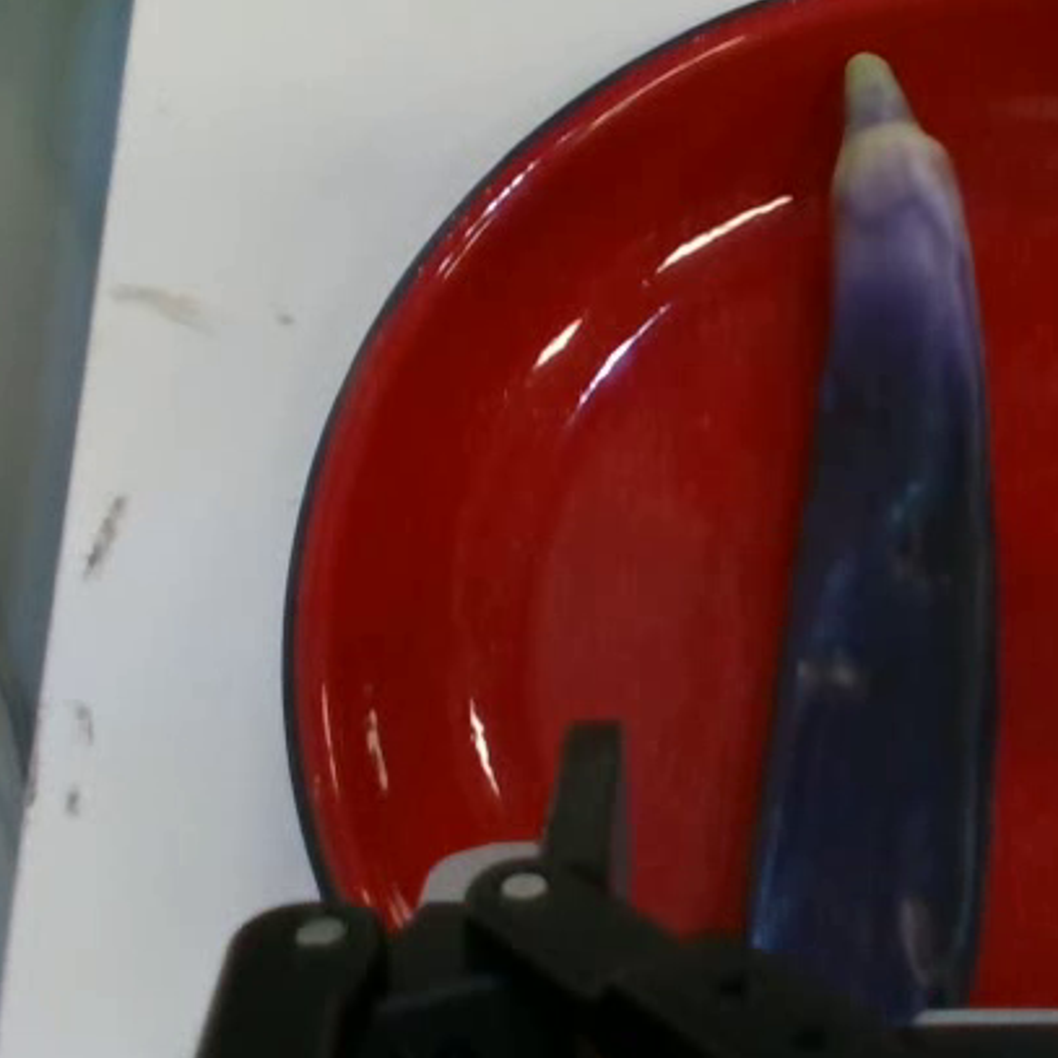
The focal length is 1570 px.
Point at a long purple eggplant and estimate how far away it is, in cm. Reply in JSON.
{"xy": [882, 726], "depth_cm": 25.0}
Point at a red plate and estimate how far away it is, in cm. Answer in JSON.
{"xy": [549, 531], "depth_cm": 30.7}
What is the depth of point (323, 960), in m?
0.12
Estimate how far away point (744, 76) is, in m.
0.31
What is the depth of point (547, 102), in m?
0.35
